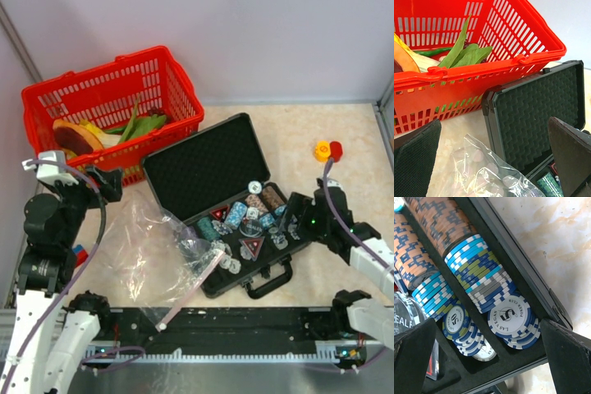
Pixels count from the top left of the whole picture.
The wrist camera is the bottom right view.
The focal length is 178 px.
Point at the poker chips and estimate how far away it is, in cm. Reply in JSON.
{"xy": [488, 353], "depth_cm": 17.7}
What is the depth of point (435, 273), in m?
0.165
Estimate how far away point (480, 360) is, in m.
0.185
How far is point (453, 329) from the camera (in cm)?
17.3
